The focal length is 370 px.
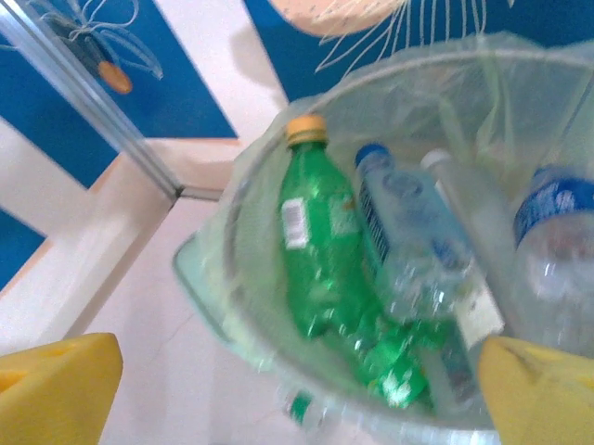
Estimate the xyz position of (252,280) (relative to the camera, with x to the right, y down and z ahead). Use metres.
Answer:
(-0.027, 0.036, 0.230)

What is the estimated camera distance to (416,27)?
339 millimetres

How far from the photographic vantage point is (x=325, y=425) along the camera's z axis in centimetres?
40.0

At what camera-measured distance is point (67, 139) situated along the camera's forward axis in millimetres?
637

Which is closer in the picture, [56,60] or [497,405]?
[497,405]

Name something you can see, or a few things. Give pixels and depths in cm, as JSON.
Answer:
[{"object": "yellow cap", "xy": [306, 130], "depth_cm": 27.1}]

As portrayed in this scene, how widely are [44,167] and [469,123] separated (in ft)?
2.131

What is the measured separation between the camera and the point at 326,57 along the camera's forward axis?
40.7cm

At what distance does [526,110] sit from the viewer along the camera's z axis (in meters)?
0.259

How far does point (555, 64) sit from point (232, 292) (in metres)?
0.246

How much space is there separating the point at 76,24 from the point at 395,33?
18.30 inches

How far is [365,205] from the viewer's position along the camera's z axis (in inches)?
10.31

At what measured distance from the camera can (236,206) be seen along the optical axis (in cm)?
25.3

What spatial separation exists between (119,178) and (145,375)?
391 mm

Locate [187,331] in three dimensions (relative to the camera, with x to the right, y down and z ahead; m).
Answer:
(-0.167, 0.168, 0.560)

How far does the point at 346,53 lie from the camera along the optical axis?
1.282ft

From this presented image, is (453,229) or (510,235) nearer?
(453,229)
